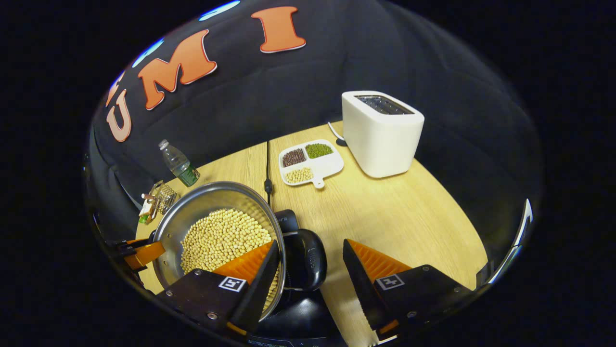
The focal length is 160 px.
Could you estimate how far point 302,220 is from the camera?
0.28 meters

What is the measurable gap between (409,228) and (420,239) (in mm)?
35

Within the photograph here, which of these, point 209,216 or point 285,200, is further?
point 285,200

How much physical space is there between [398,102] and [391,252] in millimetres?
334

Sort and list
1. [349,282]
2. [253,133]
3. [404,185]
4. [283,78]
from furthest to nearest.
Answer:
[253,133]
[283,78]
[404,185]
[349,282]

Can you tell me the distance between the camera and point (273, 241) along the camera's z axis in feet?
0.43

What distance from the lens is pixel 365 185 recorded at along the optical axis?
30.8 centimetres

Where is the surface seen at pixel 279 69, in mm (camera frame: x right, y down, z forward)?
(-91, -383, 365)

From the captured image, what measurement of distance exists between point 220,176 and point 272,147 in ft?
0.65

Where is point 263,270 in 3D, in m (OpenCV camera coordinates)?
(-0.032, 0.074, 0.086)

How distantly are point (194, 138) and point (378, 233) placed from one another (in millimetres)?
682

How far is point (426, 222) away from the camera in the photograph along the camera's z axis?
21.6 centimetres

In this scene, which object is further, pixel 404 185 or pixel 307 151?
pixel 307 151

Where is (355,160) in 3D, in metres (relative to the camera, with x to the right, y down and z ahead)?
(0.114, -0.045, 0.362)

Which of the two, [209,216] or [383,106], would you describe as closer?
[209,216]

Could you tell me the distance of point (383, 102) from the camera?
11.70 inches

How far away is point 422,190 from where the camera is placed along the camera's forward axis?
10.38 inches

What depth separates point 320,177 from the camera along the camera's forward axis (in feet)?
1.08

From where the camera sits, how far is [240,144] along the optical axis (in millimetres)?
553

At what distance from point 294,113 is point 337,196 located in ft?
1.26

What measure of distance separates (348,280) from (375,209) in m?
0.15

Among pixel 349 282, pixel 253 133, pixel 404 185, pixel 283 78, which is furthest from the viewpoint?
pixel 253 133

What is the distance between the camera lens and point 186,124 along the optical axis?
40.3 centimetres
